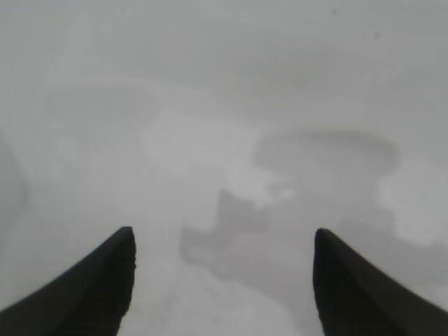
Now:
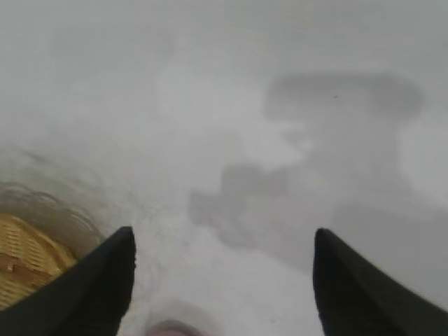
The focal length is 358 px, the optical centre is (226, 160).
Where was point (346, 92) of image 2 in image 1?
[310, 171]
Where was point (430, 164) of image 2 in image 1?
[390, 237]
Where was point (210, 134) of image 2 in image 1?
[188, 210]
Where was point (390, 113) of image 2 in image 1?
[350, 190]
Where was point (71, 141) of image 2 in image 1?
[54, 219]
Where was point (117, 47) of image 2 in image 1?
[103, 131]
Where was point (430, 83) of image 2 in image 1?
[383, 164]
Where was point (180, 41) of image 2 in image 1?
[160, 126]
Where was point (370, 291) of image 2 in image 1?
on the gripper
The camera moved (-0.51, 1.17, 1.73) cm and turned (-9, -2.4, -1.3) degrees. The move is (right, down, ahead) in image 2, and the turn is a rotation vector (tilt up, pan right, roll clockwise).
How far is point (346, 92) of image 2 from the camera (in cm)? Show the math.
Same point in image 1: (310, 171)
Lens distortion: small
With the camera's turn undone = (310, 171) rotated by (9, 2.4, 1.3) degrees = (327, 116)
Shift in y = 116 - 92 = 24 px
Pixels from centre = 116 - 160 = -44 px
Depth = (focal length * move down - pixels from centre * move ahead) / shift = (358 * 1.17 - (-44) * 1.73) / 24 = (418.86 - (-76.12)) / 24 = 494.98 / 24 = 20.6 cm
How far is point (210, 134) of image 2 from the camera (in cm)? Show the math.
Same point in image 1: (188, 210)
Lens distortion: small
With the camera's turn undone = (188, 210) rotated by (9, 2.4, 1.3) degrees = (203, 153)
Shift in y = 153 - 134 = 19 px
Pixels from centre = 153 - 160 = -7 px
Depth = (focal length * move down - pixels from centre * move ahead) / shift = (358 * 1.17 - (-7) * 1.73) / 19 = (418.86 - (-12.11)) / 19 = 430.97 / 19 = 22.7 cm
